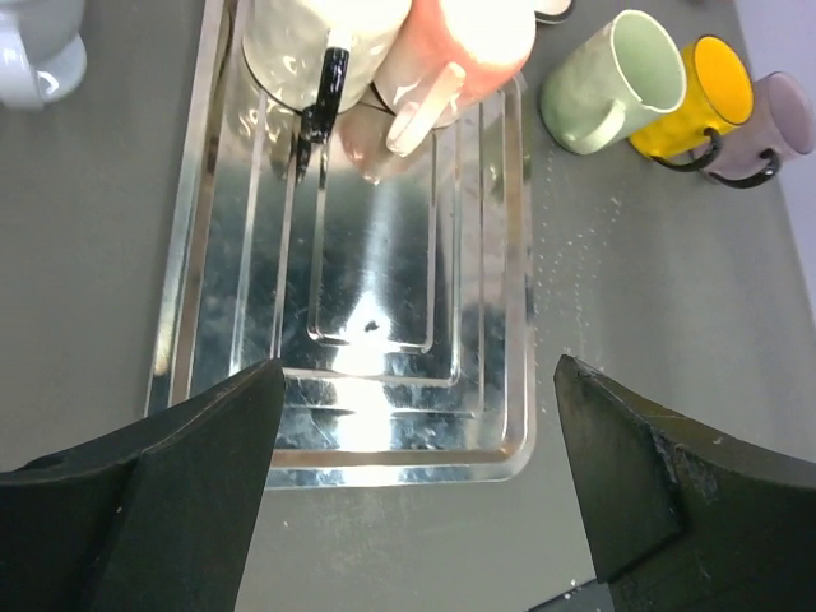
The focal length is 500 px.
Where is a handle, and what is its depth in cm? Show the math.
Position in the image: (417, 117)
Endpoints: (392, 151), (457, 65)
Span in pixels = sqrt((457 - 392)^2 + (151 - 65)^2) = 108 px
True span: about 7.0 cm
Distance = focal length * true span / span in pixels = 500 * 7.0 / 108 = 32.4 cm
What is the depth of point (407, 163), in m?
0.370
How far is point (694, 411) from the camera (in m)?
0.474
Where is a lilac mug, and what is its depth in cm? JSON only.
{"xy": [778, 134], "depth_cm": 47.6}
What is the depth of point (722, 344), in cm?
51.4
